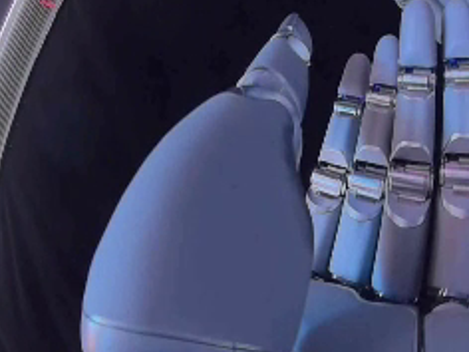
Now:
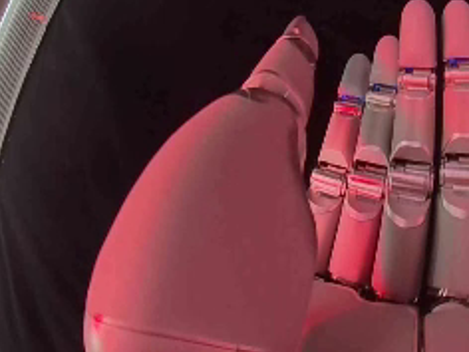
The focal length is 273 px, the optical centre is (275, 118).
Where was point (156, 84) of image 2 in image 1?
[164, 73]
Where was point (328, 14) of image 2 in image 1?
[337, 10]
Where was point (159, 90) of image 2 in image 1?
[168, 79]
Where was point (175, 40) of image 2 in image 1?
[185, 30]
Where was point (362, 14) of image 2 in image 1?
[370, 12]
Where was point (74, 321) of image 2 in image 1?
[77, 305]
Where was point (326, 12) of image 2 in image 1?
[335, 8]
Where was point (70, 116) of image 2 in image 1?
[78, 102]
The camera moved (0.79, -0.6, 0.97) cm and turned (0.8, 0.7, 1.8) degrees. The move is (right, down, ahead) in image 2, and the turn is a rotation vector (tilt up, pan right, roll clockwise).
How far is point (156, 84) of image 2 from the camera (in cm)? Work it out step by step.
In image 1: (164, 73)
Lens distortion: too large to triangulate
Estimated depth ~ 64.9 cm
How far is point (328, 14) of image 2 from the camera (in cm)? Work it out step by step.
In image 1: (337, 10)
Lens distortion: too large to triangulate
Estimated depth ~ 57.0 cm
